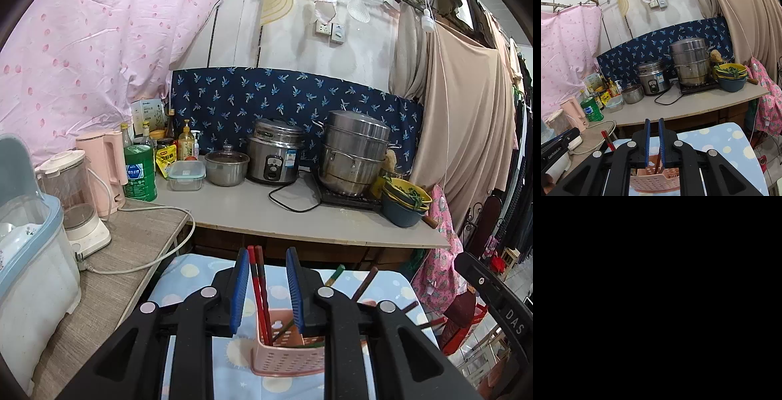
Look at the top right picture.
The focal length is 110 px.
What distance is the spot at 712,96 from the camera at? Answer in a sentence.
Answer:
That's 66.4 cm.
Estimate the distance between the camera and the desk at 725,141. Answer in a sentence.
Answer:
It's 38.0 cm away.
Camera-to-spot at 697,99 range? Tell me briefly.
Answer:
Close to 69.4 cm.
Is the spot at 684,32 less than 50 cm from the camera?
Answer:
Nope
